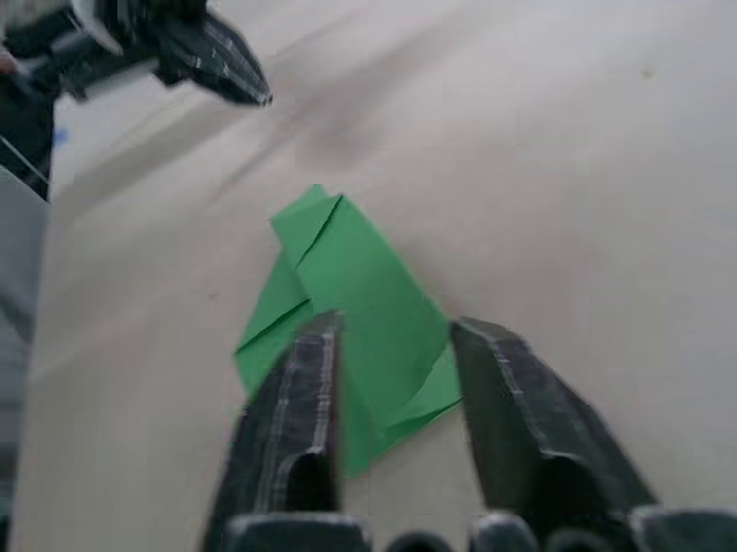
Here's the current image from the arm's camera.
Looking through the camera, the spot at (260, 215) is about 9.6 inches away.
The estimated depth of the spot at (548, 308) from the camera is 5.9 inches.
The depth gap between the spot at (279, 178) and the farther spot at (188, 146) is 2.8 inches.
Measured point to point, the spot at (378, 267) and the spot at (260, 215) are 4.0 inches apart.
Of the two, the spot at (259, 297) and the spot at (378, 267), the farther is the spot at (259, 297).
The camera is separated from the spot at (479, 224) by 7.1 inches.
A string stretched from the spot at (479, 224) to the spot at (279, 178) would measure 5.1 inches.
